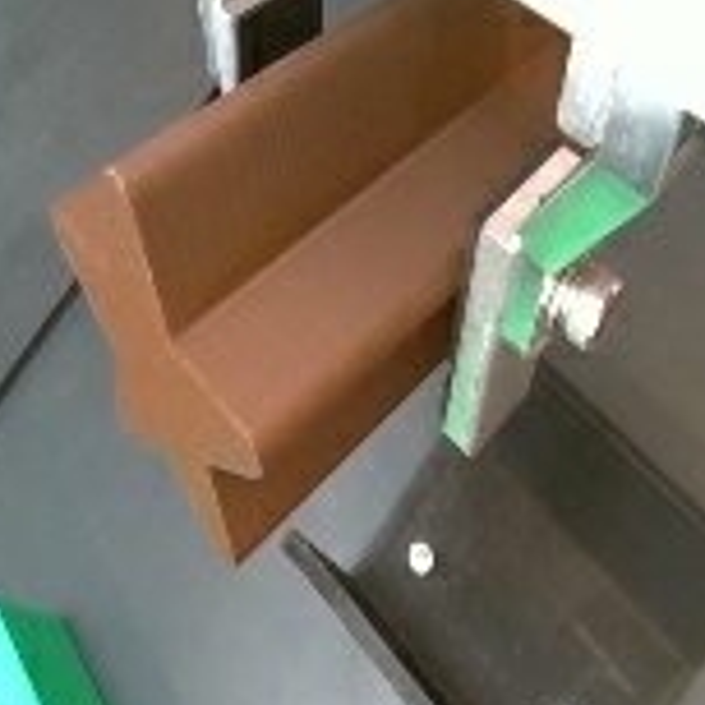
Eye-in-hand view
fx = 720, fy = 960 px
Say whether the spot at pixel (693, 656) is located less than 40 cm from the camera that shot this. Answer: yes
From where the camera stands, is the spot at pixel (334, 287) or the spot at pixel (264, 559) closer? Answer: spot at pixel (334, 287)
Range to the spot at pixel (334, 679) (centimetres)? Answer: 30.5
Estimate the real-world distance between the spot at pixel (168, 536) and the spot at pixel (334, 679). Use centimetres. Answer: 10.1
